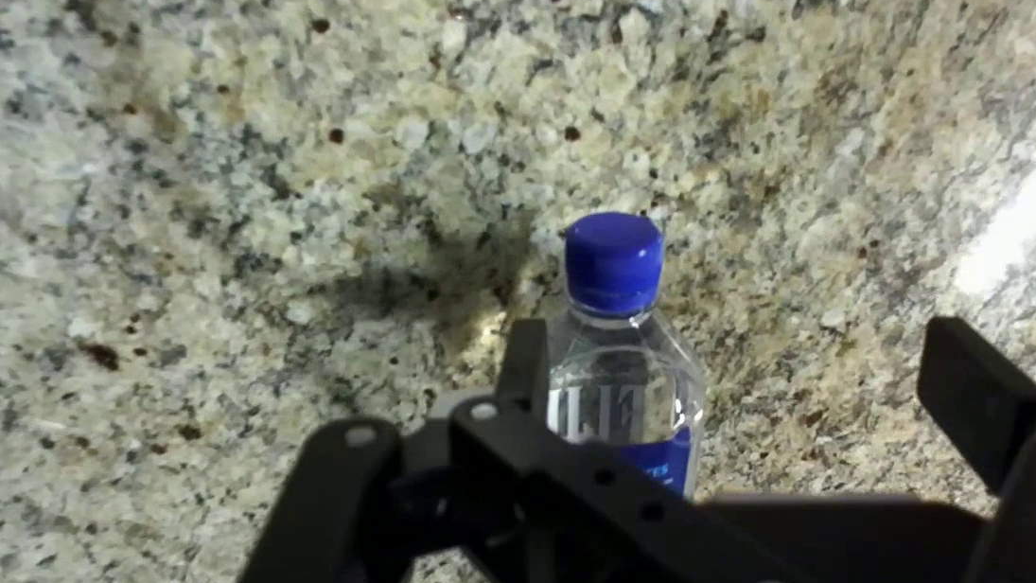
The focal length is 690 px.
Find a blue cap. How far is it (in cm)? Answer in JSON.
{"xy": [616, 241], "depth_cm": 20.5}
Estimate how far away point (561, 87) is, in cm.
22.2
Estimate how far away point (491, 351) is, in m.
0.268
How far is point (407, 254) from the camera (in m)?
0.243
